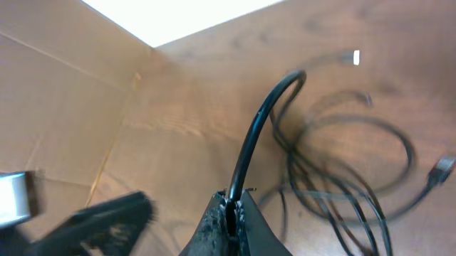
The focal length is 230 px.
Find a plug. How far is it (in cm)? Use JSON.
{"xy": [442, 169], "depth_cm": 25.2}
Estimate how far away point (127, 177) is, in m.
0.71
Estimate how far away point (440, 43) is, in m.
0.29
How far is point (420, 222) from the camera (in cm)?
24.9
